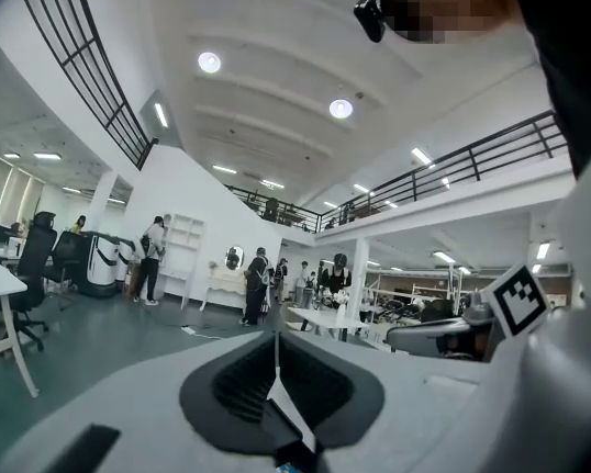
Question: Which object has the greater depth, the spot at (266,186) or the spot at (177,267)? Reply in plain English.
Answer: Of the spot at (266,186) and the spot at (177,267), the one with the larger depth is the spot at (266,186).

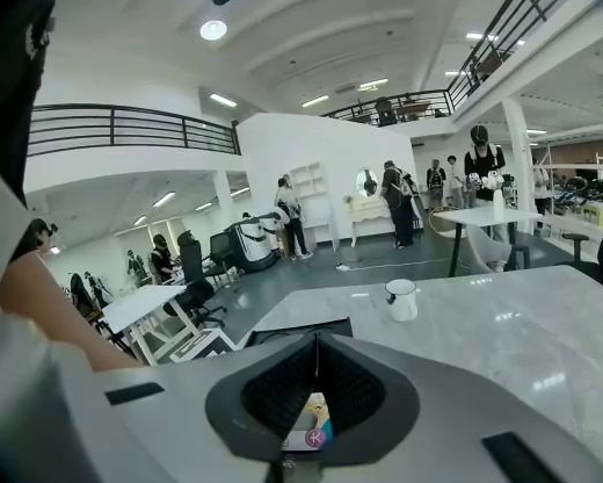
Question: Which object has the greater depth, the spot at (327,175) or the spot at (295,283)? Reply in plain English.
Answer: Of the spot at (327,175) and the spot at (295,283), the one with the larger depth is the spot at (327,175).

